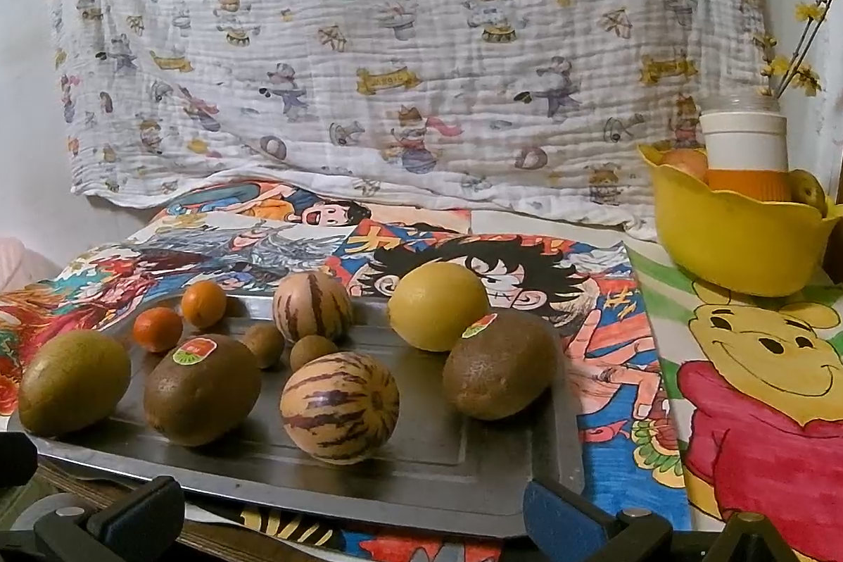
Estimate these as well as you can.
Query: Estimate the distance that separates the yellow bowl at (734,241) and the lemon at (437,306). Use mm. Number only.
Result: 266
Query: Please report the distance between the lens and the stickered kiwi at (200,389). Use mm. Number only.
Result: 236
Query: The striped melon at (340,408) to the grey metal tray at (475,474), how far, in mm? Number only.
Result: 72
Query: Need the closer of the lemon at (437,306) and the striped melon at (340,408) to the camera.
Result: striped melon
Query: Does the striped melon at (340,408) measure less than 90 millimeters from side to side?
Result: yes
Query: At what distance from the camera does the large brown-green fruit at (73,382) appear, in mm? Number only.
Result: 248
